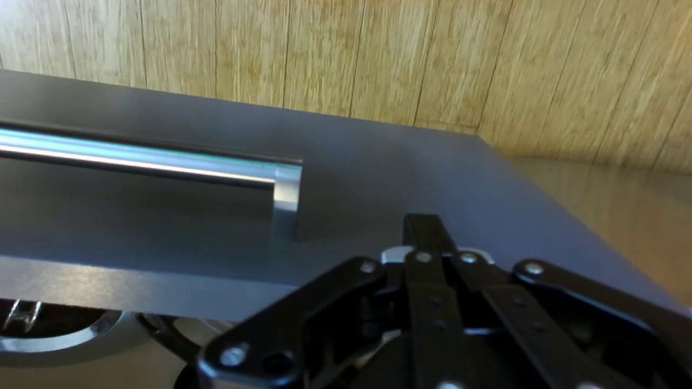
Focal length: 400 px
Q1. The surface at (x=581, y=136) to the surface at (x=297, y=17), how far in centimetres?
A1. 61.8

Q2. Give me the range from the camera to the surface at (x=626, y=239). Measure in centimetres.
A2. 52.1

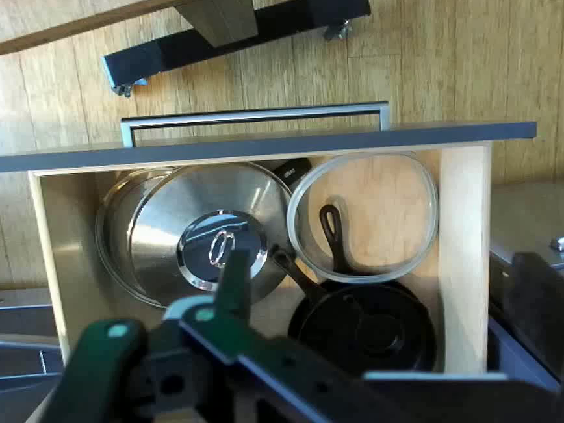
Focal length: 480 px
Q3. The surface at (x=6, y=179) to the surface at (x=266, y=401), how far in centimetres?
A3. 140.0

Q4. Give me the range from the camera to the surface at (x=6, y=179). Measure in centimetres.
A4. 128.0

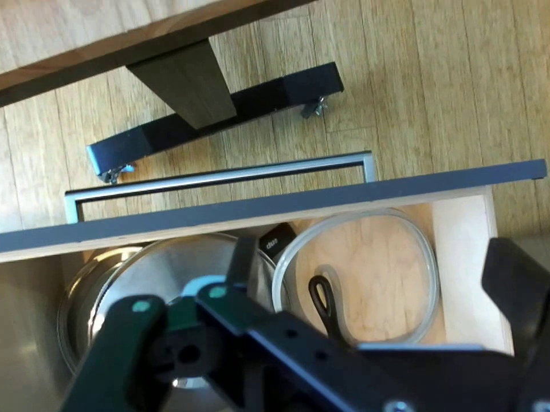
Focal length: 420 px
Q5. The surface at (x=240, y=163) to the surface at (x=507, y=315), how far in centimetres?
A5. 99.9

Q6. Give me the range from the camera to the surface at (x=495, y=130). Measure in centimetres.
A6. 108.8

